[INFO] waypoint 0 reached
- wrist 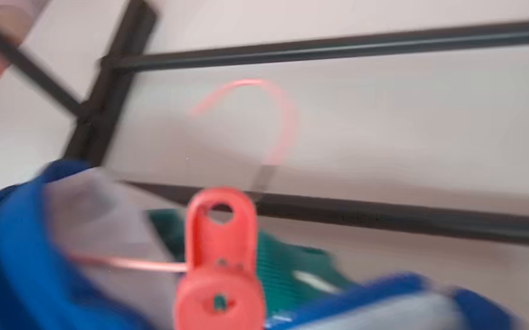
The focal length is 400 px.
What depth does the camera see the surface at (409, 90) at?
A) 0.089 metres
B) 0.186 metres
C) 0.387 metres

C

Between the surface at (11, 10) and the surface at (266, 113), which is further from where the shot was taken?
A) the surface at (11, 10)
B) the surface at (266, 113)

A

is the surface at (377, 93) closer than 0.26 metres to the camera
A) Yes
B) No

B

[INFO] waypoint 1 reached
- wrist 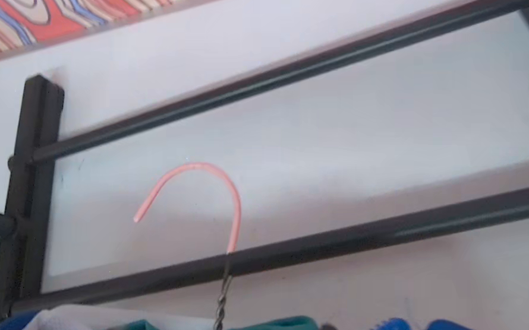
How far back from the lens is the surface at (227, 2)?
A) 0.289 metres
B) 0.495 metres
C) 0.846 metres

B

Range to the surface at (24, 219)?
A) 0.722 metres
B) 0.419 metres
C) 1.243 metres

B

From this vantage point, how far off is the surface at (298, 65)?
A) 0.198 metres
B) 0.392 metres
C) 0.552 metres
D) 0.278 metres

B

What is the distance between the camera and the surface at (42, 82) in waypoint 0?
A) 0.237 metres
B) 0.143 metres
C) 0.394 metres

C

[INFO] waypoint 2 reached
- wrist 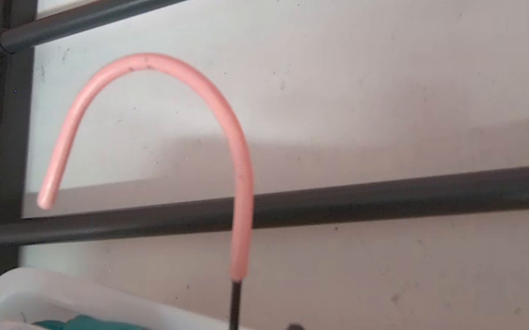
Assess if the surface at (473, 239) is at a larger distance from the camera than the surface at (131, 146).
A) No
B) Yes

A

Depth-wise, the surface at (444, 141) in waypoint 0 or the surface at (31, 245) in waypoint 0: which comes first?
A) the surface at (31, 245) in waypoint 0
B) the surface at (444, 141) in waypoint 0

A

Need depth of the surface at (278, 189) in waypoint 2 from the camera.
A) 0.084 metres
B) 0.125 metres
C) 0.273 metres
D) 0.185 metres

C

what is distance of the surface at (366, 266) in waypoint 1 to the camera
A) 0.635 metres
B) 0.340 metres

B

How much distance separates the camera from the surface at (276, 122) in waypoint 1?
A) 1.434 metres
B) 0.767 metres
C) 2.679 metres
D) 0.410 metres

D

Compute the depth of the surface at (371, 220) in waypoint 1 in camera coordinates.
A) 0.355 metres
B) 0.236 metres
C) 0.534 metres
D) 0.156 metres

A

